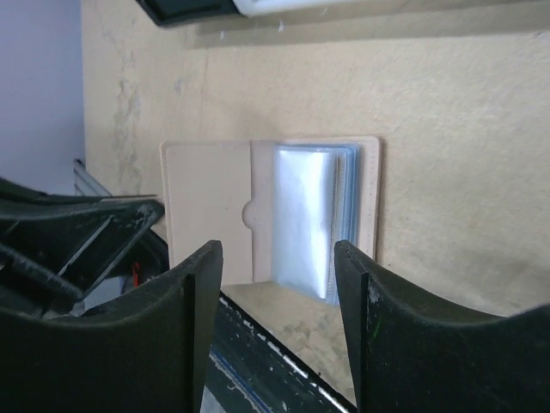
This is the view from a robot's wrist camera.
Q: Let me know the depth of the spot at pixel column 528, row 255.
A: About 144mm.
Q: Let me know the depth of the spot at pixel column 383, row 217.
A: About 191mm.
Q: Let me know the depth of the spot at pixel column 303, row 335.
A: About 251mm.
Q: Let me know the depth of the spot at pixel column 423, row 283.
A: About 179mm.
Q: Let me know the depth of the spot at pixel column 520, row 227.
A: About 144mm.
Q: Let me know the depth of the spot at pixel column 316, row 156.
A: About 209mm.
